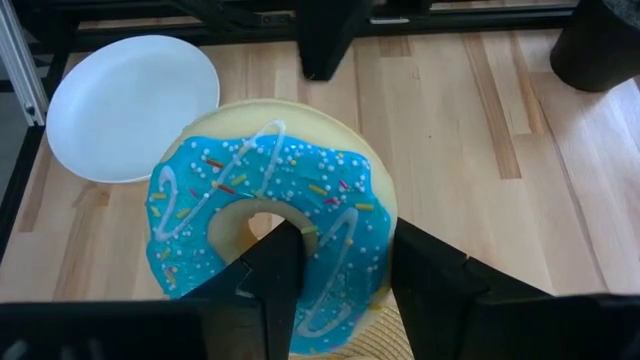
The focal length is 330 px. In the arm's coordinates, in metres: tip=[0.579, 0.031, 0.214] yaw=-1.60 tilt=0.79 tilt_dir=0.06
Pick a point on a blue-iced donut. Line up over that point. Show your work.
Blue-iced donut: pixel (345, 240)
Where the gripper would land: (350, 233)
Error right in the picture: about -0.002 m
Error up in the picture: about -0.007 m
Picture right, in the arm's axes = (cos(yaw), sin(yaw)) = (cos(-1.60), sin(-1.60)) = (-0.029, -1.000)
Picture up, in the arm's axes = (-sin(yaw), cos(yaw)) = (1.000, -0.029)
Move = error right * picture right + error up * picture up = -0.002 * (-0.029, -1.000) + (-0.007) * (1.000, -0.029) = (-0.007, 0.002) m
Goal = tip + move = (0.579, 0.031) + (-0.007, 0.002) = (0.572, 0.033) m
Distance to move = sqrt((-0.007)^2 + 0.002^2) = 0.007 m
Lined up to begin with (within 0.02 m)? 0.007 < 0.02, so yes
